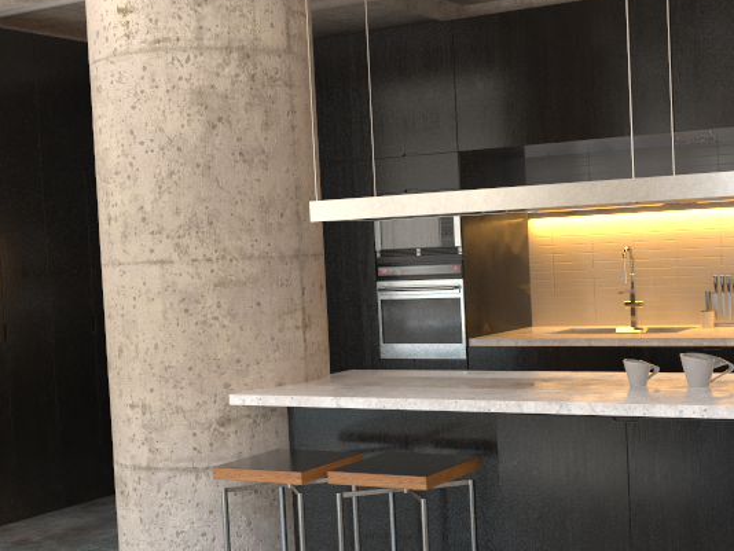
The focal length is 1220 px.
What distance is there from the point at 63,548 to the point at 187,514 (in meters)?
1.51

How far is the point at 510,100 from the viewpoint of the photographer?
768cm

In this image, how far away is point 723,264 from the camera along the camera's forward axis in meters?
8.00

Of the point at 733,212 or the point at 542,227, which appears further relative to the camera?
the point at 542,227

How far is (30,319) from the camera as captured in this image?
7750mm

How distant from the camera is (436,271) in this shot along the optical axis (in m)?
8.03

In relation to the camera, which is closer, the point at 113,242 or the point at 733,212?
the point at 113,242

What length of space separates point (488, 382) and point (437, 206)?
85cm

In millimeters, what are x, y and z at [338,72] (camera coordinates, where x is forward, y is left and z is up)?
(8368, 187, 1383)

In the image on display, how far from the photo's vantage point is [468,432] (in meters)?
5.20

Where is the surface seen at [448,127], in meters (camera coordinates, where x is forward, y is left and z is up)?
(7.93, -0.53, 0.96)

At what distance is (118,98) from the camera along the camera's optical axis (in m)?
5.69

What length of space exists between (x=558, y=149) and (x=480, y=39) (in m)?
0.91

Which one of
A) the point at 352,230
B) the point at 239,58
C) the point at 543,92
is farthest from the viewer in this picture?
the point at 352,230

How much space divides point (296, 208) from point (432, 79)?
8.24 ft

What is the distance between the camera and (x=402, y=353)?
323 inches

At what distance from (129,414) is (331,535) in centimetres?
110

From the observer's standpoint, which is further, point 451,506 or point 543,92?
point 543,92

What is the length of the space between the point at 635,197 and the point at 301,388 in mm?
1820

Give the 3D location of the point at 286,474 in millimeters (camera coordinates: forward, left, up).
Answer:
(4874, 319, -795)

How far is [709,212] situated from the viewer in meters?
8.03

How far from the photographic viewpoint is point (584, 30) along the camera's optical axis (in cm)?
739

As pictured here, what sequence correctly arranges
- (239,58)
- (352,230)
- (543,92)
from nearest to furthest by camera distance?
(239,58), (543,92), (352,230)
